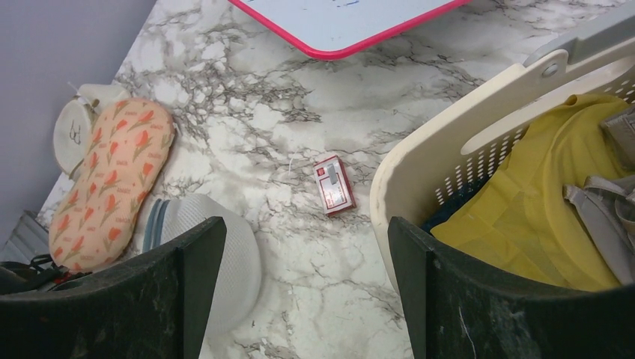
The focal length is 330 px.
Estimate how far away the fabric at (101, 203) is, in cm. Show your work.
Real size ≈ 31.0 cm
Opposite edges: (72, 271), (148, 100)
Size in pixels = √((148 - 72)² + (271 - 100)²) = 187 px
Depth = focal length · real size / size in pixels = 330 · 31.0 / 187 = 54.7 cm
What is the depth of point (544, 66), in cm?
18.2
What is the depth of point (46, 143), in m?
0.69
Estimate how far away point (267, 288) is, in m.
0.42
